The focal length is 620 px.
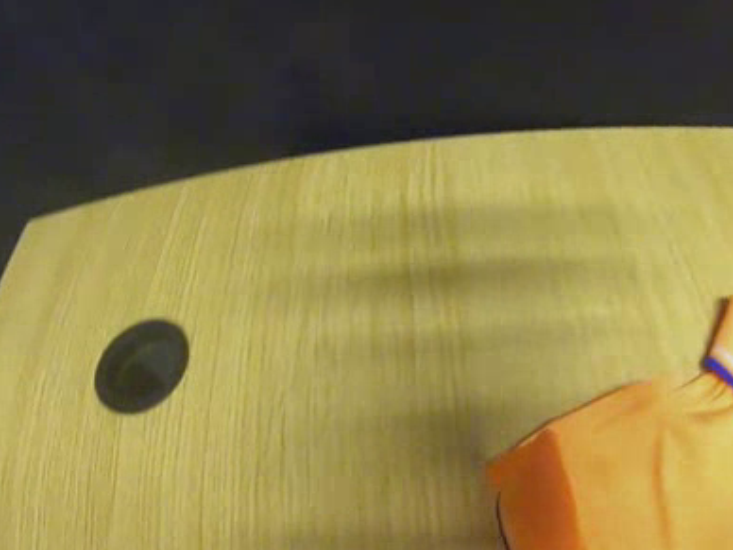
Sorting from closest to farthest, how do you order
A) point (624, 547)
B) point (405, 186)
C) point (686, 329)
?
point (624, 547), point (686, 329), point (405, 186)

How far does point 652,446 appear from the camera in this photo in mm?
213

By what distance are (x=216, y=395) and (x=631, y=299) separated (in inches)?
8.40

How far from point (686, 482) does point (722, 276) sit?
13.4cm

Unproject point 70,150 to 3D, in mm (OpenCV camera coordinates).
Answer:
(-209, -104, 375)

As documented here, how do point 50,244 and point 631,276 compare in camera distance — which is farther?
point 50,244

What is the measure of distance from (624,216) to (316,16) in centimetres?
21.3

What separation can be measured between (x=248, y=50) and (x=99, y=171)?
0.503 ft

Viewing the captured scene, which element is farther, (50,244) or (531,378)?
(50,244)

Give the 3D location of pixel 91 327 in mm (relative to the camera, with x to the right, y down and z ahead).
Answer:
(-174, 27, 351)

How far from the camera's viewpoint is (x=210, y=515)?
0.250 metres

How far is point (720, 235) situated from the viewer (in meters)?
0.292

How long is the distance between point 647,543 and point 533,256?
17.5cm

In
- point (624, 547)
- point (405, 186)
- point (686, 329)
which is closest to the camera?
point (624, 547)

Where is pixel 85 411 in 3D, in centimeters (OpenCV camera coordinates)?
(-16.4, 7.5, 30.9)

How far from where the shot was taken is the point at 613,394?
0.236 metres

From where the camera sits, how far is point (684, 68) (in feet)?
1.038

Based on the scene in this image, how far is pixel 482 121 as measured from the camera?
0.371 m

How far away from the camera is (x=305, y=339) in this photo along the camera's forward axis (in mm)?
303

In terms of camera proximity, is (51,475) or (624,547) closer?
(624,547)

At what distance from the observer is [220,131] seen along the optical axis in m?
0.376

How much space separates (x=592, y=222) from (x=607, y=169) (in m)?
0.053

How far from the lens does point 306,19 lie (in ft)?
0.996
